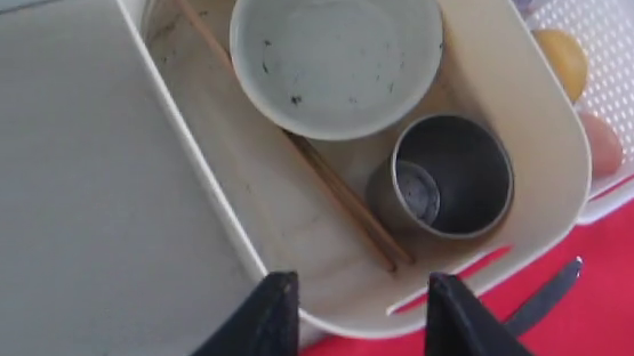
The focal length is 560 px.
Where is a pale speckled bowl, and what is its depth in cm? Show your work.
Pixel: (337, 35)
Opposite edges: (230, 38), (442, 38)
Apparent span = 442 − 230 = 212 px
Physical span ≈ 12.8 cm
Depth = focal length × physical span / apparent span = 560 × 12.8 / 212 = 33.8 cm
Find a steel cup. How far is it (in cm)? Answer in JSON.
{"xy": [451, 176], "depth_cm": 38.3}
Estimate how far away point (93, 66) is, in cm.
37.3
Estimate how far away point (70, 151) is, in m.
0.356
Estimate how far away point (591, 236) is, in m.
0.436
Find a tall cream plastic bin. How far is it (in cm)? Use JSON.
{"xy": [531, 134], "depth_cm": 31.6}
